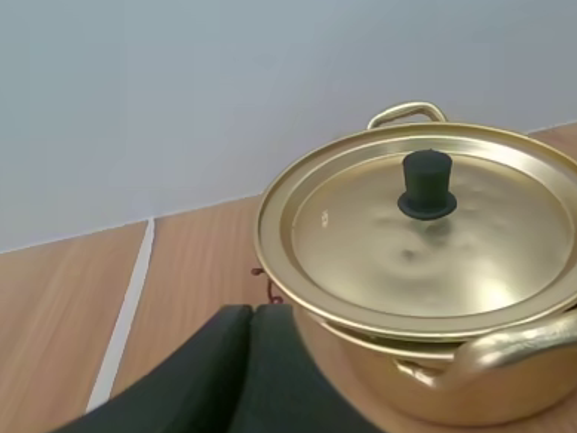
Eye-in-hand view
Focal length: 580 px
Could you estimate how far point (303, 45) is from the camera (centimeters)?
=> 42.8 centimeters
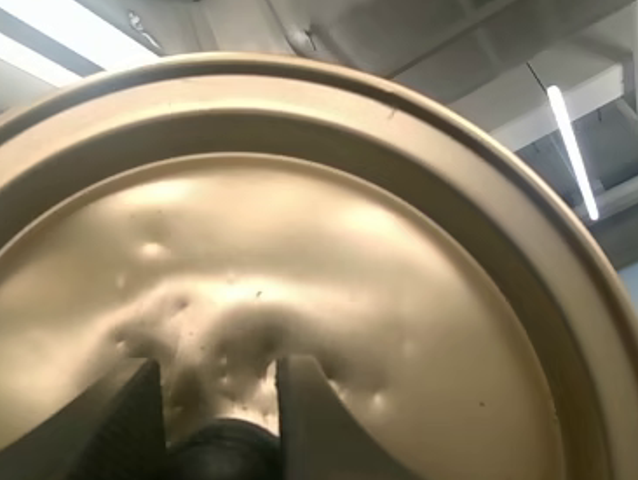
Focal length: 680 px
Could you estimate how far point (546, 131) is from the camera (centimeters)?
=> 291.9 centimeters
